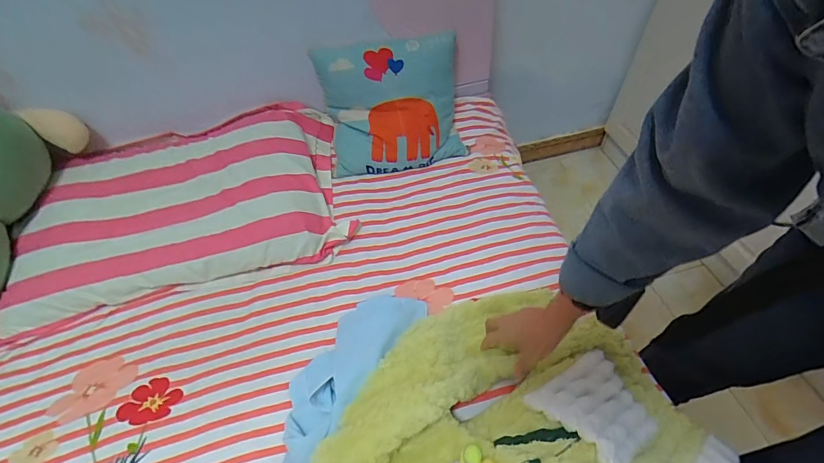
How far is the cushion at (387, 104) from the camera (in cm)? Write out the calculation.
Opposite edges: (308, 54), (455, 35)
Real size ≈ 36.6 cm
Size in the image = √((455 − 308)² + (54 − 35)²) = 148 px
Focal length ≈ 390 px
Distance from the camera = focal length × real size / size in the image = 390 × 36.6 / 148 = 96.4 cm
